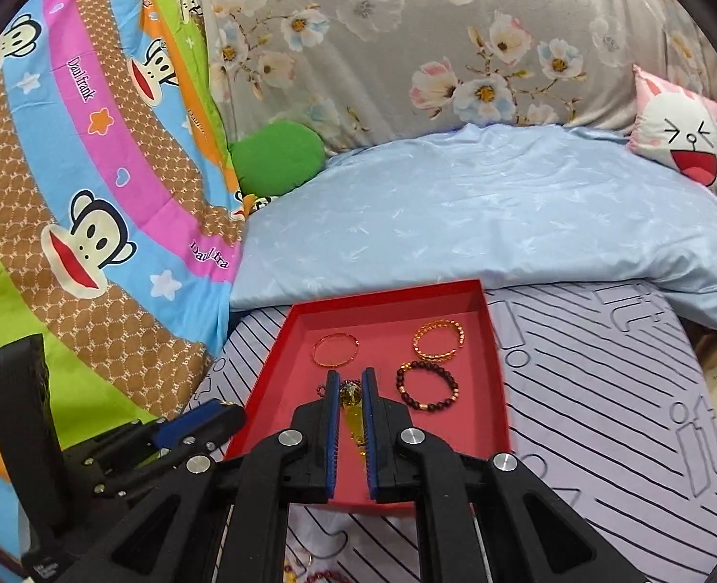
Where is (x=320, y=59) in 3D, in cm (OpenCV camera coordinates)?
(-12.3, -79.0, 78.6)

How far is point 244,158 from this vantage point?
0.893 meters

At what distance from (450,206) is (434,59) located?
649 millimetres

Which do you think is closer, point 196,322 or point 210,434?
point 210,434

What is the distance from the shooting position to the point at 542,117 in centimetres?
77.8

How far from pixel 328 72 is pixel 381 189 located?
55.7 centimetres

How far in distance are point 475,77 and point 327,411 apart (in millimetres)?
1080

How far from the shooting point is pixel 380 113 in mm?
926

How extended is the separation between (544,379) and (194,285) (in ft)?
1.893

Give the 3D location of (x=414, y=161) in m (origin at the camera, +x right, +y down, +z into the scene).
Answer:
(0.165, -0.380, 0.807)

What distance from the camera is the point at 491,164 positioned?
64.6cm

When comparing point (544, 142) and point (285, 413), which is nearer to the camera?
point (285, 413)

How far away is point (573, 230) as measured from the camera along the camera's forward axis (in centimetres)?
35.7

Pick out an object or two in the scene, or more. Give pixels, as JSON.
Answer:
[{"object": "bracelet", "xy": [353, 413]}]

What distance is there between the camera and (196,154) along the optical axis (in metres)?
0.633

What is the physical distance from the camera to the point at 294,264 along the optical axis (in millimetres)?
497

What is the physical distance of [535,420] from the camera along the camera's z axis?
0.703ft

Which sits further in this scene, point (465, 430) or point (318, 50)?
point (318, 50)
